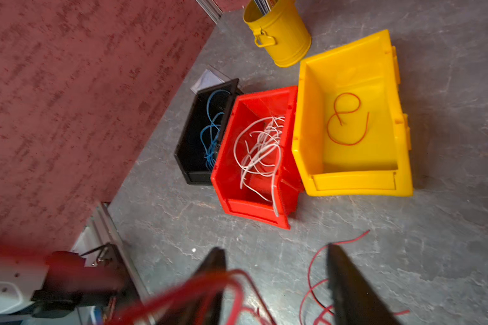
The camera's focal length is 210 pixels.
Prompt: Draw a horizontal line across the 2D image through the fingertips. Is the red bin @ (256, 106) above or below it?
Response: Above.

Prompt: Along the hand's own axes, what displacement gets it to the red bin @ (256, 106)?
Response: 31mm to the left, 34mm down, 293mm forward.

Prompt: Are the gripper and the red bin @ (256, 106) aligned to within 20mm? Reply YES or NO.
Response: NO.

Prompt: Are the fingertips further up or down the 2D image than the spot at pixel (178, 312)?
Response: Up.

